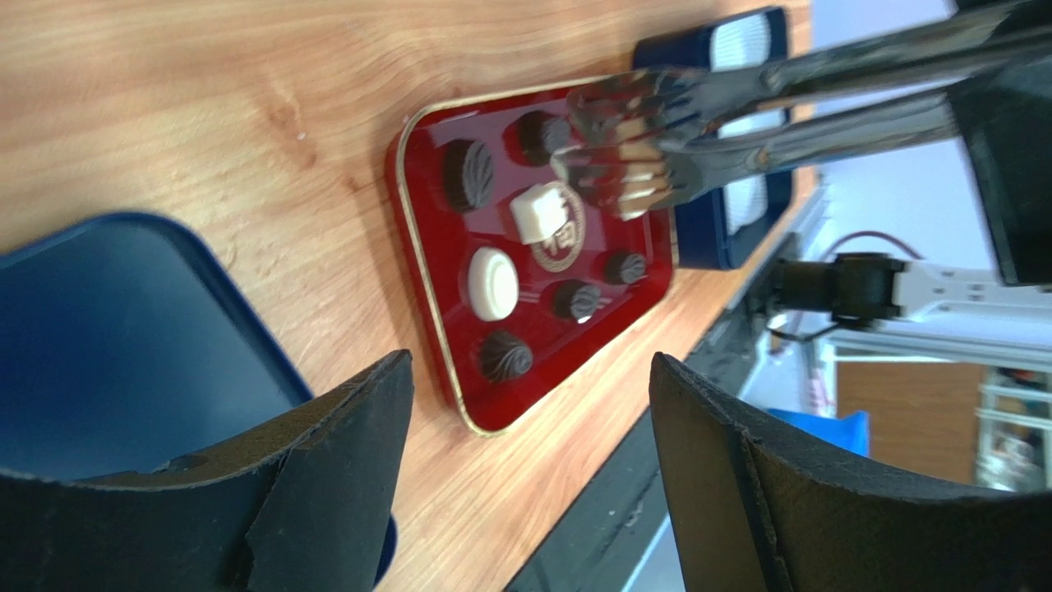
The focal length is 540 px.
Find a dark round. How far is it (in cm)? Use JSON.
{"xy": [469, 159], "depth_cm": 25.6}
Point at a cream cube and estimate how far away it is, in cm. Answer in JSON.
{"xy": [538, 206], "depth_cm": 29.6}
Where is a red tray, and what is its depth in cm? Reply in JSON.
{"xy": [444, 235], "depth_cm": 26.6}
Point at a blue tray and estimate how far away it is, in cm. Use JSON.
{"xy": [148, 368], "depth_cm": 17.5}
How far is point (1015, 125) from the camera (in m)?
0.13
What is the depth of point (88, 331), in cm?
16.3
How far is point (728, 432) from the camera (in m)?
0.09
